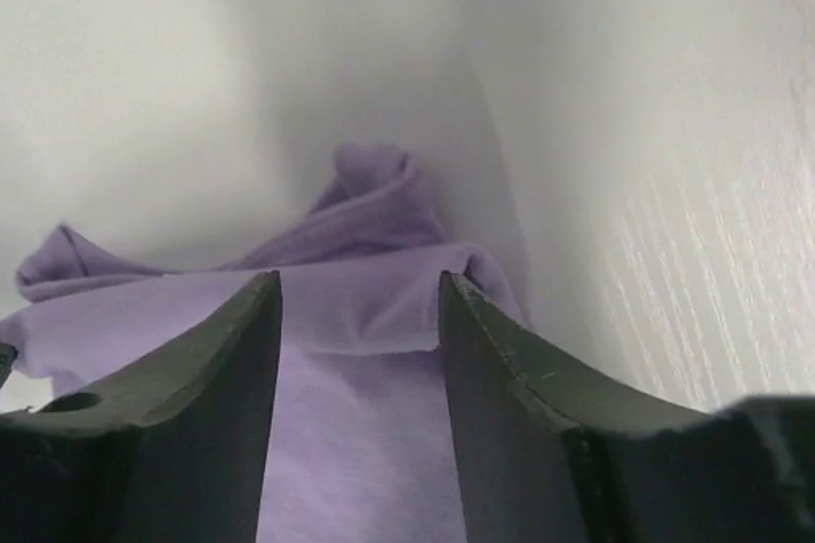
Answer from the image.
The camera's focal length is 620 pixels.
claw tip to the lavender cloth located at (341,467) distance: 11 centimeters
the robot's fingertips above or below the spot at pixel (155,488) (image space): above
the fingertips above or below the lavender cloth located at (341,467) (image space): above
